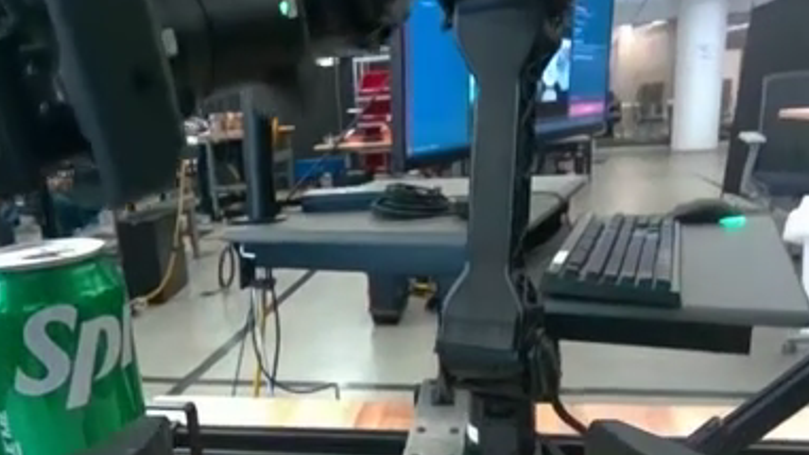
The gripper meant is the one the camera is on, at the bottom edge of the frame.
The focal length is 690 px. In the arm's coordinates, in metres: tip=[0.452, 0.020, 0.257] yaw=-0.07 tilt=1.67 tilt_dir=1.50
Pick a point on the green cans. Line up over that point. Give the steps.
Green cans: pixel (58, 354)
Going straight down, the gripper lands: below the image
Offset right in the image ≈ -0.117 m
Offset up in the image ≈ 0.160 m
Image right, in the arm's axes = (cos(yaw), sin(yaw)) = (cos(-0.07), sin(-0.07)) = (0.998, -0.070)
Image up, in the arm's axes = (-sin(yaw), cos(yaw)) = (0.070, 0.998)
Move = offset right * image right + offset up * image up = -0.117 * (0.998, -0.070) + 0.160 * (0.070, 0.998) = (-0.106, 0.168) m
New position = tip + move = (0.452, 0.020) + (-0.106, 0.168) = (0.346, 0.188) m
Distance to move = sqrt((-0.106)^2 + 0.168^2) = 0.199 m
Lined up before moving (within 0.02 m)? 0.199 >= 0.02, so no
